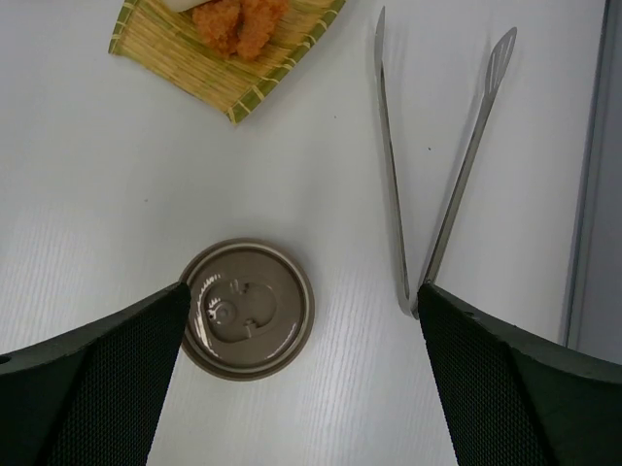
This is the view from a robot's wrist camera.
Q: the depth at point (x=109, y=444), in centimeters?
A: I'd estimate 9 cm.
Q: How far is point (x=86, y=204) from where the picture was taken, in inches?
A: I'd say 13 in.
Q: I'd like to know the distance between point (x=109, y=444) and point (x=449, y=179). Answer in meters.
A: Around 0.33 m, point to point.
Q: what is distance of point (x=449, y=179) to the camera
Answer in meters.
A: Maybe 0.35 m.
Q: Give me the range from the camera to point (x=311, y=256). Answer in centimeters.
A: Maybe 34 cm.
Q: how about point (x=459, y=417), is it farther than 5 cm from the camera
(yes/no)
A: yes
